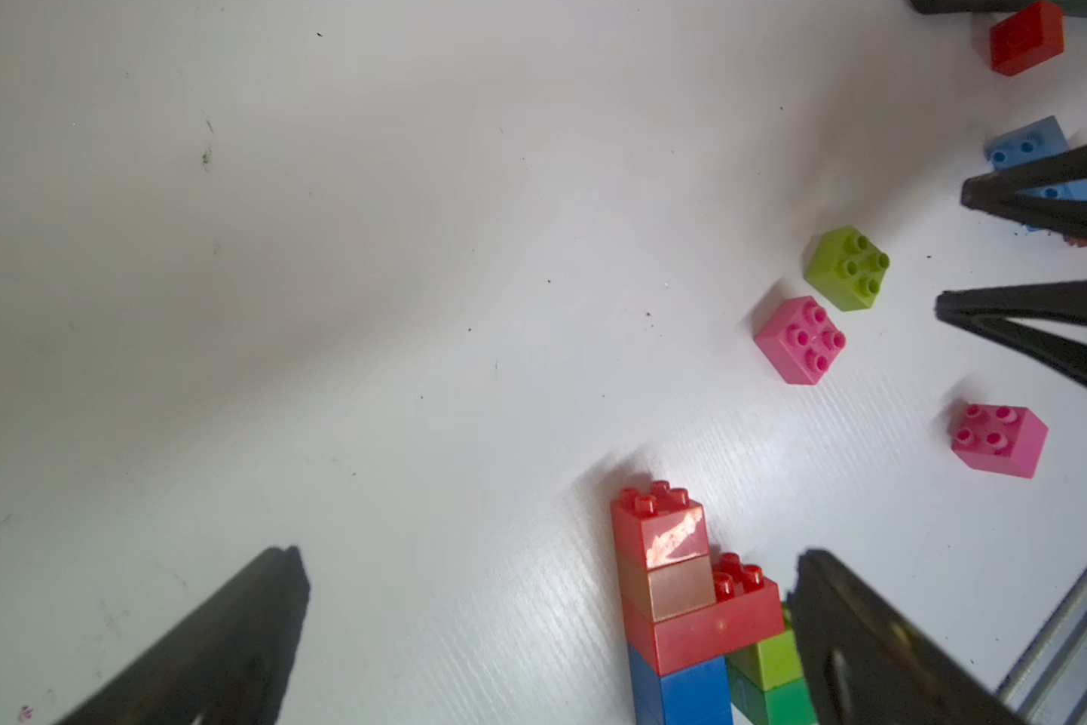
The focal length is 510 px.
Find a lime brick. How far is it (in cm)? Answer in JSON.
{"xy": [849, 263], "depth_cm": 26.9}
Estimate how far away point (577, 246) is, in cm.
25.0
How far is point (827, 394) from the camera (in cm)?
28.2
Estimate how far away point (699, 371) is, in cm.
26.1
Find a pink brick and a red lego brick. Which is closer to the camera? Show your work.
Pink brick: pixel (799, 339), depth ≈ 25.8 cm
Red lego brick: pixel (1025, 40), depth ≈ 34.1 cm
Compare the depths: 25.8 < 34.1
Answer: pink brick
